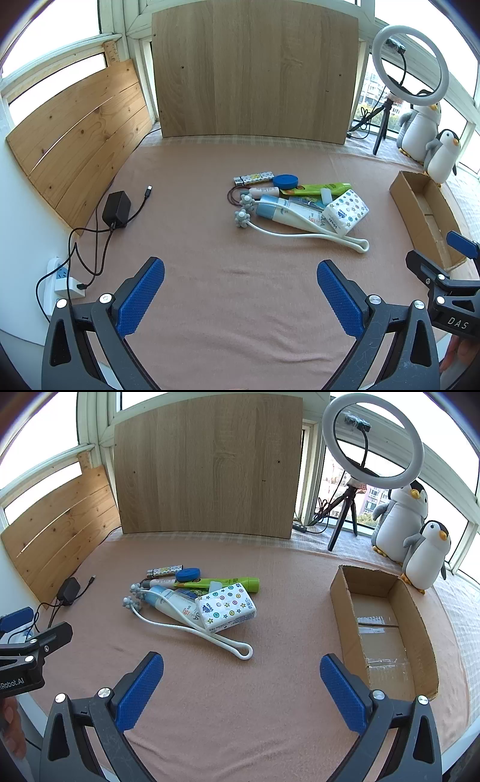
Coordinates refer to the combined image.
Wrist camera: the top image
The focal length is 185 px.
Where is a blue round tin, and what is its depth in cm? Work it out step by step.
Position in the image: (285, 180)
Endpoints: (272, 182), (298, 182)
Size in the image = 298 − 272 = 26 px
Physical size ≈ 5.0 cm
Depth = focal length × physical size / size in the image = 185 × 5.0 / 26 = 35.6 cm
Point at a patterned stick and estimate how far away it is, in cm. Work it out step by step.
Position in the image: (254, 177)
Endpoints: (233, 182), (273, 175)
Size in the image = √((273 − 233)² + (182 − 175)²) = 41 px
Physical size ≈ 8.4 cm
Depth = focal length × physical size / size in the image = 185 × 8.4 / 41 = 37.9 cm
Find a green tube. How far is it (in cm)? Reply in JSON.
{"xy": [321, 188], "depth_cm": 31.3}
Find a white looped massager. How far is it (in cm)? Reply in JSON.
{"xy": [299, 234], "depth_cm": 27.3}
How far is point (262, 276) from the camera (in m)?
0.253
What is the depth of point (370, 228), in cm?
29.3
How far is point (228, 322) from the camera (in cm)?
21.1
